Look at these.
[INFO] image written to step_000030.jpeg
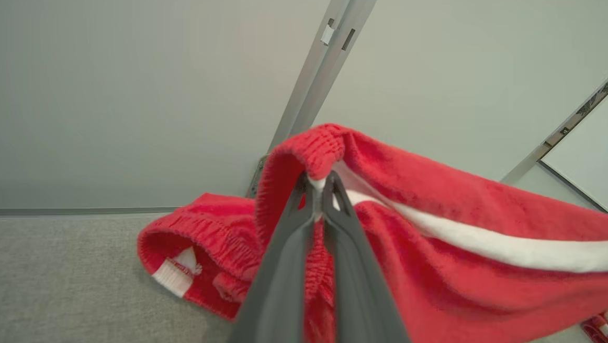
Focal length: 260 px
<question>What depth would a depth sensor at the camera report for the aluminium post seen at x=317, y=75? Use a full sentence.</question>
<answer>Seen from the camera, the aluminium post seen at x=317, y=75 lies at a depth of 0.42 m.</answer>
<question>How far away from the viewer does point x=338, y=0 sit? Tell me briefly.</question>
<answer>The photo places point x=338, y=0 at a depth of 0.35 m.</answer>
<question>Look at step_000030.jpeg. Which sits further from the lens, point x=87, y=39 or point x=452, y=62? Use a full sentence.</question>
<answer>Checking point x=452, y=62 against point x=87, y=39, the farther from the camera turns out to be point x=452, y=62.</answer>
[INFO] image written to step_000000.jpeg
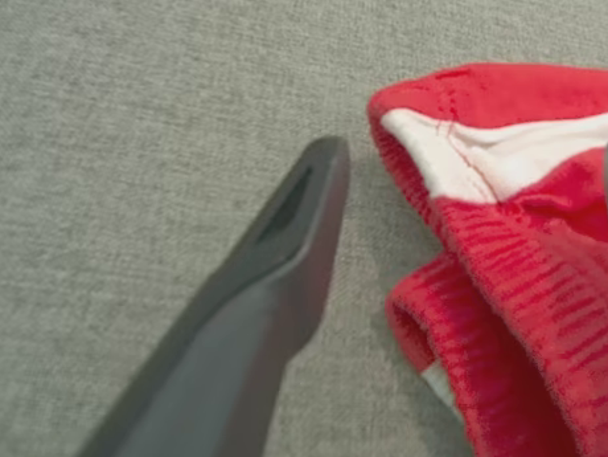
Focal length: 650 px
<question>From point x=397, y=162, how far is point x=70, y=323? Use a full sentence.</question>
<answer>The direct distance between point x=397, y=162 and point x=70, y=323 works out to 0.07 m.</answer>
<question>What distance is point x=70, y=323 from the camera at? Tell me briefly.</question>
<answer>The camera sees point x=70, y=323 at a depth of 0.12 m.</answer>
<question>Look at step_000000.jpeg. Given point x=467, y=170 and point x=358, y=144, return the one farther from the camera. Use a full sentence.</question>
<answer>Looking at point x=467, y=170 and point x=358, y=144, the one further back is point x=358, y=144.</answer>
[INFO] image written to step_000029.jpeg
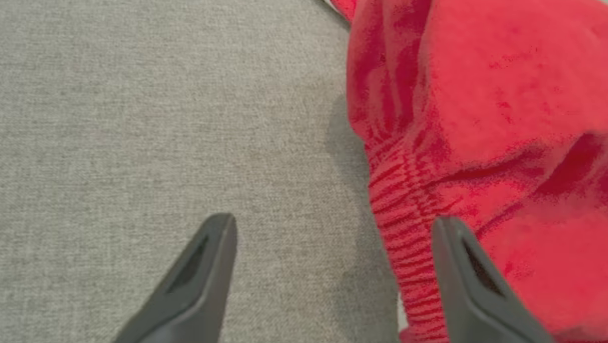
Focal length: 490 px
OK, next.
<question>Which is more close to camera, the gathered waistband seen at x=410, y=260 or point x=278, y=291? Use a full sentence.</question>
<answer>Weighing the gathered waistband seen at x=410, y=260 against point x=278, y=291 for camera distance, the nearer is the gathered waistband seen at x=410, y=260.</answer>
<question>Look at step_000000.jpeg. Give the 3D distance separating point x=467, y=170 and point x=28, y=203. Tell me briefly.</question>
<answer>Point x=467, y=170 and point x=28, y=203 sit about 0.08 m from each other.</answer>
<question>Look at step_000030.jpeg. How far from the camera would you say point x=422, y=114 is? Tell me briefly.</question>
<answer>The distance from the camera to point x=422, y=114 is 0.58 m.</answer>
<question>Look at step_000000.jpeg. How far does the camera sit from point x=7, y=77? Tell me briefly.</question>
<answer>The z-distance from the camera to point x=7, y=77 is 0.15 m.</answer>
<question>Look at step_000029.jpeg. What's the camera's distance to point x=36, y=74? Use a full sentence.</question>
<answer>As far as I can tell, point x=36, y=74 is 0.21 m from the camera.</answer>
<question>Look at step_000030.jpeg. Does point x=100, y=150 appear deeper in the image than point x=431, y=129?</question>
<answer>No</answer>
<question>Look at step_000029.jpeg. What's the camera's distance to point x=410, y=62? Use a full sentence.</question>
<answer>Seen from the camera, point x=410, y=62 lies at a depth of 0.16 m.</answer>
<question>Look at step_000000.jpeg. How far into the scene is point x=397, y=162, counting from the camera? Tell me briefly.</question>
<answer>Point x=397, y=162 appears at a camera distance of 0.14 m.</answer>
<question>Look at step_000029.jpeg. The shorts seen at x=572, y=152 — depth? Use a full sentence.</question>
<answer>The camera sees the shorts seen at x=572, y=152 at a depth of 0.15 m.</answer>
